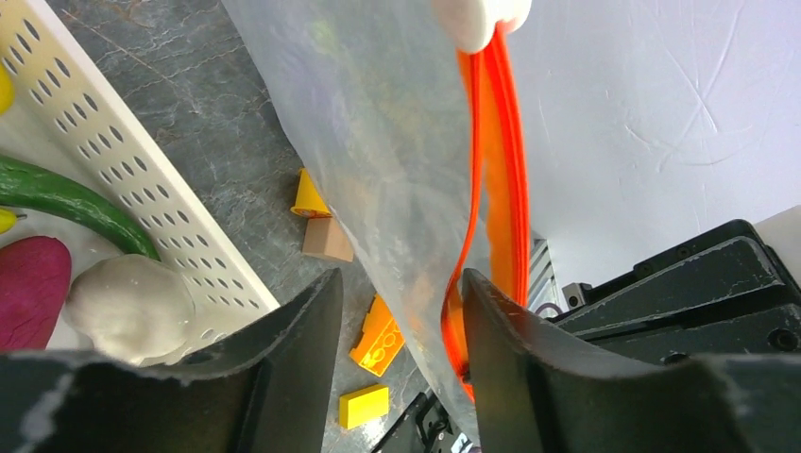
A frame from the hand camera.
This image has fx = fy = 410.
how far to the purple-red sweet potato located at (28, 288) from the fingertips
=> 17 centimetres
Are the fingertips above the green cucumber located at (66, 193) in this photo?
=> No
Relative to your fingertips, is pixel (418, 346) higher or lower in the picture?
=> Lower
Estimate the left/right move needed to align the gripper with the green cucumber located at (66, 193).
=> Left 16 centimetres
